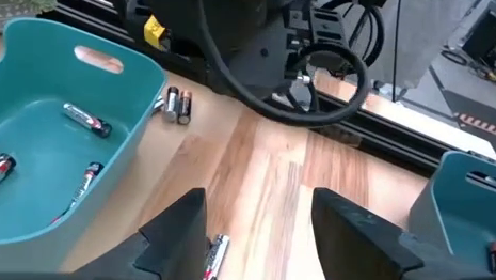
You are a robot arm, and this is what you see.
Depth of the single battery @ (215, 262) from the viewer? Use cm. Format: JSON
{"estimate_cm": 25.0}
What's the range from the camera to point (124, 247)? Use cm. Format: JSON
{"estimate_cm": 6.6}
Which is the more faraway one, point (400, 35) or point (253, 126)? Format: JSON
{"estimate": "point (400, 35)"}
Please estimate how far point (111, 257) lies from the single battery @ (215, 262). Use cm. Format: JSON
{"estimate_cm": 20.1}
